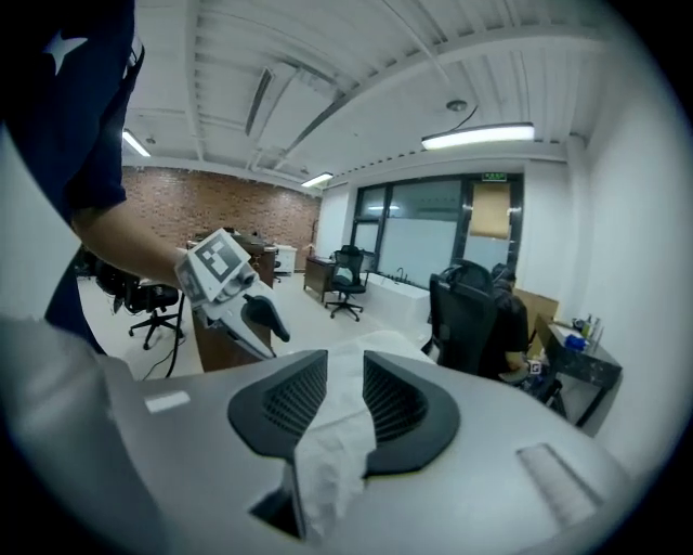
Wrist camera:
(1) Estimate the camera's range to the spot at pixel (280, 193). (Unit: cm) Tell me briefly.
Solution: The range from the camera to the spot at pixel (280, 193) is 402.7 centimetres.
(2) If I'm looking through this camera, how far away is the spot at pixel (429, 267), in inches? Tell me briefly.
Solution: The estimated depth of the spot at pixel (429, 267) from the camera is 105.9 inches.
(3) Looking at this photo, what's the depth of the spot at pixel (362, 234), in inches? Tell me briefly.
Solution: In camera coordinates, the spot at pixel (362, 234) has a depth of 157.6 inches.
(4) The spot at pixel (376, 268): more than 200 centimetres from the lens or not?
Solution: yes
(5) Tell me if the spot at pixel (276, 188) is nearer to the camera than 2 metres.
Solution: no
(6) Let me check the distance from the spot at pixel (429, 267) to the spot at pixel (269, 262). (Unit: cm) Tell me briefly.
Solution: The spot at pixel (429, 267) and the spot at pixel (269, 262) are 265.8 centimetres apart.
